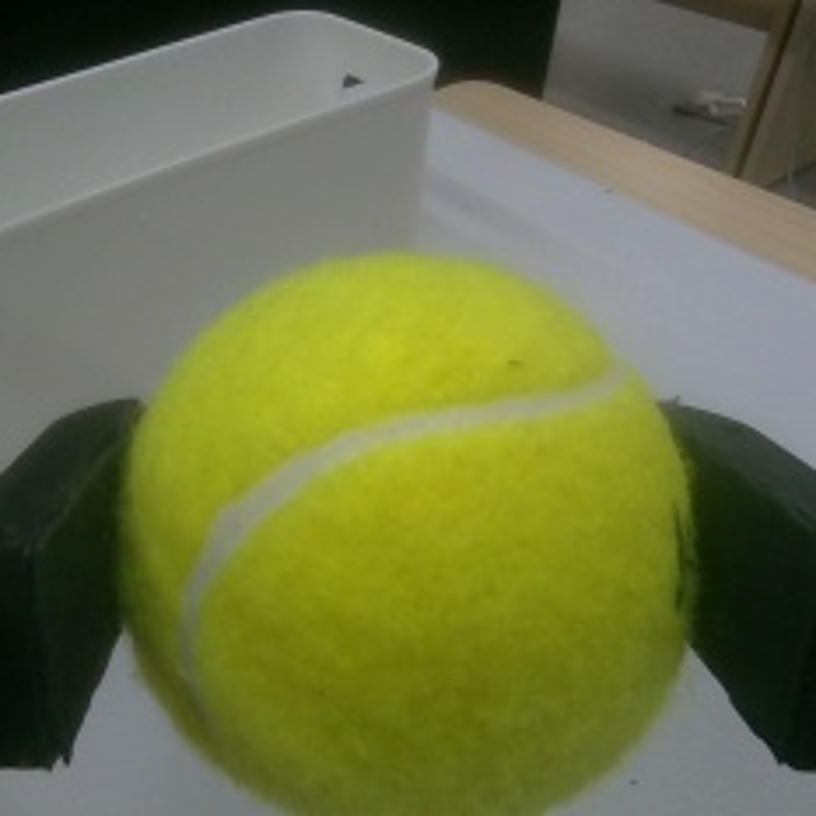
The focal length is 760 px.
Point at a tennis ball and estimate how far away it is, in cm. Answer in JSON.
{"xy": [404, 478], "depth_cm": 6.8}
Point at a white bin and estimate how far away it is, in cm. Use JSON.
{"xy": [1, 246], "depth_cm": 21.4}
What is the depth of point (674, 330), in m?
0.317
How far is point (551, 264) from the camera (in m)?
0.356
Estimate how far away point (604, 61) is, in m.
2.244
